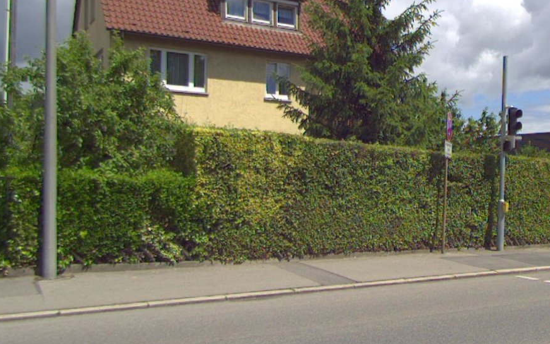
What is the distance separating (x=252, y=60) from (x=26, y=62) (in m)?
14.7

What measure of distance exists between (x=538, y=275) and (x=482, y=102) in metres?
17.1

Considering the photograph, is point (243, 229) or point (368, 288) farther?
point (243, 229)

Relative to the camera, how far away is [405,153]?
12.5m

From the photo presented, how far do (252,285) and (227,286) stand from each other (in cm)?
33

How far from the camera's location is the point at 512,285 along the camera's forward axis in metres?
8.81

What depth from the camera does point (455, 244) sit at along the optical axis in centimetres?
1317

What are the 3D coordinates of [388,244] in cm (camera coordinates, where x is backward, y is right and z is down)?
(-1232, 228, 141)

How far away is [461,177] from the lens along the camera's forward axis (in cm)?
1316

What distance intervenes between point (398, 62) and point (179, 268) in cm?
803

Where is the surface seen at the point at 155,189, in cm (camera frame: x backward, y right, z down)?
(-1024, -184, 27)

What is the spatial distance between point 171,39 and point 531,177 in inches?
570

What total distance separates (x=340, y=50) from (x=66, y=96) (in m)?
7.91

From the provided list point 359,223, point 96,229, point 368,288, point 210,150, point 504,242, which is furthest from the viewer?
point 504,242

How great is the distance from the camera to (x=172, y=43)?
77.8 feet

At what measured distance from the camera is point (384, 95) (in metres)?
15.0

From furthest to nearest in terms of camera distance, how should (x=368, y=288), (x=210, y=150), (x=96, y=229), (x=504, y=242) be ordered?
1. (x=504, y=242)
2. (x=210, y=150)
3. (x=96, y=229)
4. (x=368, y=288)

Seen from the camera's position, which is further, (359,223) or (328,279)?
(359,223)

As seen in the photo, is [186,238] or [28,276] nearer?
[28,276]

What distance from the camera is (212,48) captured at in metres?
24.3

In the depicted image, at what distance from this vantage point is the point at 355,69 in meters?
15.6

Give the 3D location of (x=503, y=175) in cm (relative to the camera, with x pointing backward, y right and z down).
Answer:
(-1374, 527, 8)

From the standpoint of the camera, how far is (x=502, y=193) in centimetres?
1385
